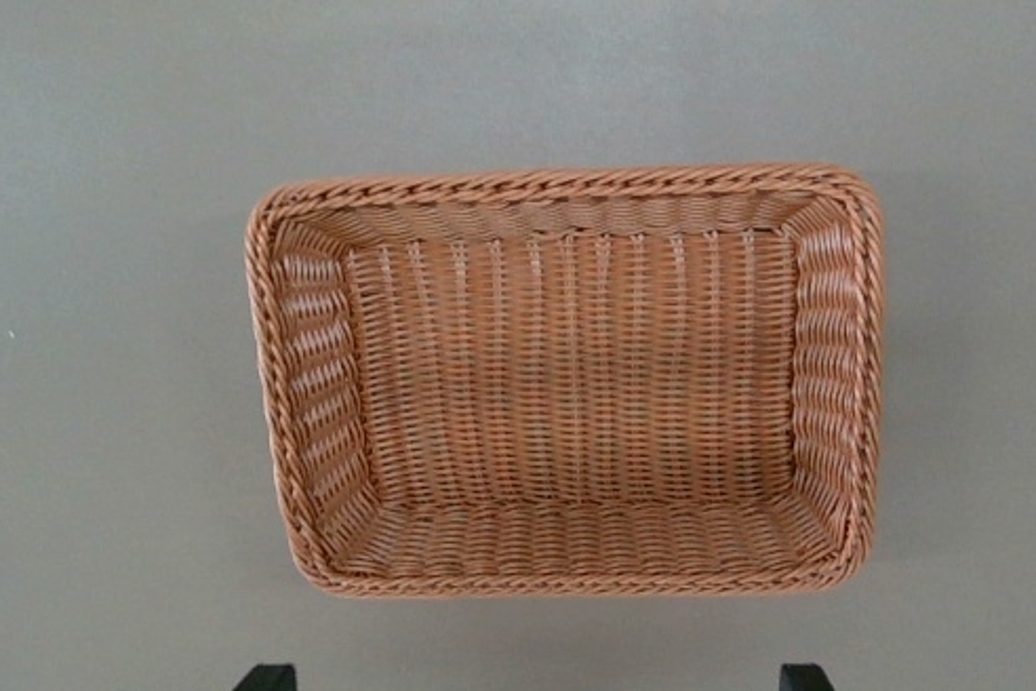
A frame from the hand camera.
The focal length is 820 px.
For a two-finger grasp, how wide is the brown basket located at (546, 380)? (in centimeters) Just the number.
24.1
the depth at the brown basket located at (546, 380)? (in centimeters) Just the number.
51.3
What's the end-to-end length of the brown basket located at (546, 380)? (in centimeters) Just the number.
34.3
